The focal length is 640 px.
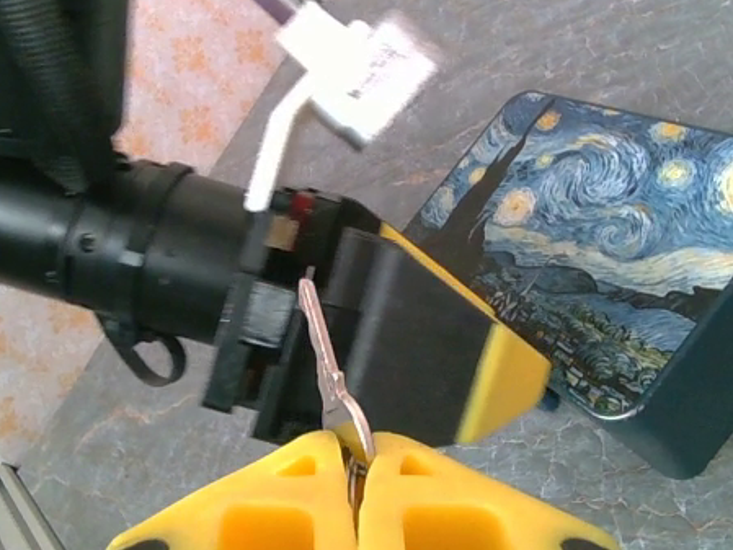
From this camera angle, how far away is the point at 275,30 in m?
0.900

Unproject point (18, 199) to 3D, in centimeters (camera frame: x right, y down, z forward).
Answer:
(-10.9, -2.4, 19.6)

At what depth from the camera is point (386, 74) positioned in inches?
7.73

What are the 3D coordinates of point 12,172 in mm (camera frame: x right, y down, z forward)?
(-112, -33, 198)

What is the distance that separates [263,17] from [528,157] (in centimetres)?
67.5

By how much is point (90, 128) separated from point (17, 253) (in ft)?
0.167

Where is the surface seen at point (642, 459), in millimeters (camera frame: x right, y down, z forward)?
(124, 83, 294)

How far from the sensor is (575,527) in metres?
0.068

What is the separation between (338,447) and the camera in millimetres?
87

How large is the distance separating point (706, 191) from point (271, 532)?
0.791 ft

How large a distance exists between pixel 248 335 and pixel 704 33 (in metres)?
0.374

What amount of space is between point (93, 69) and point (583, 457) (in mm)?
269

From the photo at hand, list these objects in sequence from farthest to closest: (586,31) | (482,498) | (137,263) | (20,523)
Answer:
1. (20,523)
2. (586,31)
3. (137,263)
4. (482,498)

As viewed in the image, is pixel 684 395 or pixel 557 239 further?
pixel 557 239

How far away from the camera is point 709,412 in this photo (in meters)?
0.256

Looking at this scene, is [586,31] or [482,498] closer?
[482,498]

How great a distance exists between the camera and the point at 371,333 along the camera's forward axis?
0.170 m

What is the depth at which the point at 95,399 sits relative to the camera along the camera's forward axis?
67.6 cm

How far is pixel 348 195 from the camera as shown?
0.568m

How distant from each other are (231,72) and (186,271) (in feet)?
2.399

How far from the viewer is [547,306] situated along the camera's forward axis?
0.907 ft

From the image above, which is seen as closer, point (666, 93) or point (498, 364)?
point (498, 364)

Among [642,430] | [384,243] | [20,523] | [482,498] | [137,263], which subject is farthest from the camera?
[20,523]
